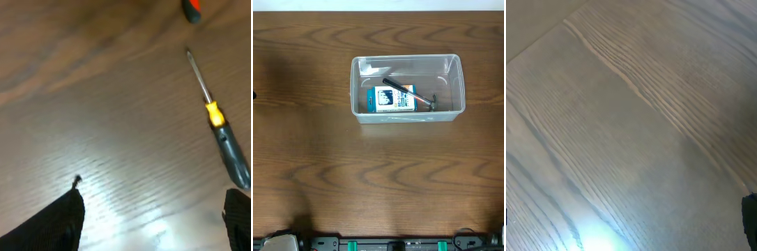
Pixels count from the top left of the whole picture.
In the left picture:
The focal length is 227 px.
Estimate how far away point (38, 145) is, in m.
0.201
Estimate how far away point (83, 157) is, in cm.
21.0
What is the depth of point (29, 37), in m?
0.180
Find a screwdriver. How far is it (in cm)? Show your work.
Location: (224, 142)
Endpoints: (187, 49), (246, 189)
Size in pixels = √((246 − 187)² + (189 − 49)²) = 152 px
Physical size ≈ 14.7 cm
Distance = focal length × physical size ÷ size in pixels = 227 × 14.7 ÷ 152 = 22.0 cm
